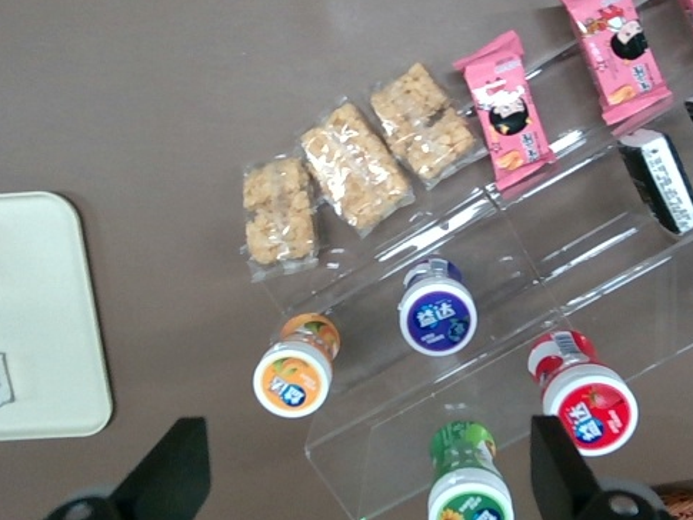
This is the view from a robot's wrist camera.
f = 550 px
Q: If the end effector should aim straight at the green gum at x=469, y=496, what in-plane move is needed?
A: right by 4.7 centimeters, down by 14.0 centimeters
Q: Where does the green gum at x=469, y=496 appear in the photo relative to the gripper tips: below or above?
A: below
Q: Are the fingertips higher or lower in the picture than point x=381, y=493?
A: higher
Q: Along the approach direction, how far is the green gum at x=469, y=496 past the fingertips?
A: 18.0 centimeters
